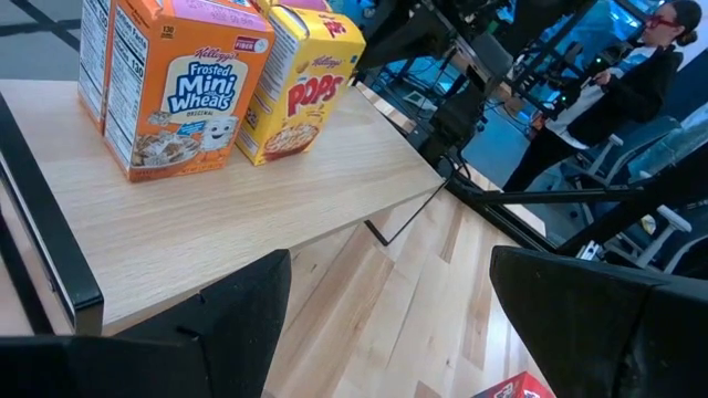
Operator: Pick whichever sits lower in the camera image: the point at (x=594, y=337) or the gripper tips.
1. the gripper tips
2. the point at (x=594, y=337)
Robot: 2
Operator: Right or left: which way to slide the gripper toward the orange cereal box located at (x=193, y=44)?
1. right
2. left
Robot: 2
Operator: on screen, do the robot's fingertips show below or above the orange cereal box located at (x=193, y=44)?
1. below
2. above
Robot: 1
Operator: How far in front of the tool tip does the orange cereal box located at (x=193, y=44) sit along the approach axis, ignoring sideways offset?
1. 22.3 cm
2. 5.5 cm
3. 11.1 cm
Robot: 3
